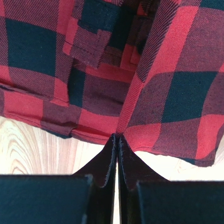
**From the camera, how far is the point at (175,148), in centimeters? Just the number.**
20.4

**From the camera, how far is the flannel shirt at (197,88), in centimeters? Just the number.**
16.6

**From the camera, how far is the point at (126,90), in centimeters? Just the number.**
18.0

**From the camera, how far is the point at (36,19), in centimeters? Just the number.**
15.1

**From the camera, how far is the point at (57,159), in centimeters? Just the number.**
25.4

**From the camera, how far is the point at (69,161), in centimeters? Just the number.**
25.4

